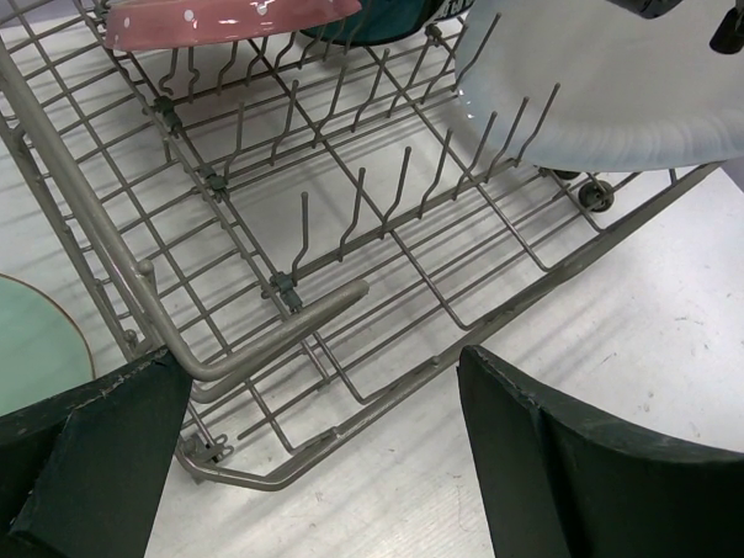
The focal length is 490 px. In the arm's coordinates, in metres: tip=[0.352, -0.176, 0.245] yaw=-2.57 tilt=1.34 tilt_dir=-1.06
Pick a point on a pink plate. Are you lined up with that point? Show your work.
Pink plate: pixel (141, 25)
Spot straight below the gripper: (254, 454)
Offset right in the picture: about -0.106 m
Offset up in the picture: about 0.245 m
Picture right, in the arm's axes = (cos(yaw), sin(yaw)) = (cos(-2.57), sin(-2.57)) = (-0.841, -0.541)
Picture up, in the arm's axes = (-sin(yaw), cos(yaw)) = (0.541, -0.841)
Move = offset right * picture right + offset up * picture up = -0.106 * (-0.841, -0.541) + 0.245 * (0.541, -0.841) = (0.222, -0.149) m
Goal = tip + move = (0.352, -0.176) + (0.222, -0.149) = (0.574, -0.325) m
Distance to move = sqrt(0.222^2 + (-0.149)^2) = 0.267 m
Lined up (within 0.02 m)? 0.267 >= 0.02, so no
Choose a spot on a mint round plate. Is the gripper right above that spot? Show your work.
Mint round plate: pixel (22, 354)
Spot straight below the gripper: (254, 454)
Offset right in the picture: about -0.169 m
Offset up in the picture: about 0.061 m
Picture right, in the arm's axes = (cos(yaw), sin(yaw)) = (cos(-2.57), sin(-2.57)) = (-0.841, -0.541)
Picture up, in the arm's axes = (-sin(yaw), cos(yaw)) = (0.541, -0.841)
Move = offset right * picture right + offset up * picture up = -0.169 * (-0.841, -0.541) + 0.061 * (0.541, -0.841) = (0.175, 0.040) m
Goal = tip + move = (0.352, -0.176) + (0.175, 0.040) = (0.527, -0.136) m
Distance to move = sqrt(0.175^2 + 0.040^2) = 0.180 m
Lined up (within 0.02 m)? 0.180 >= 0.02, so no
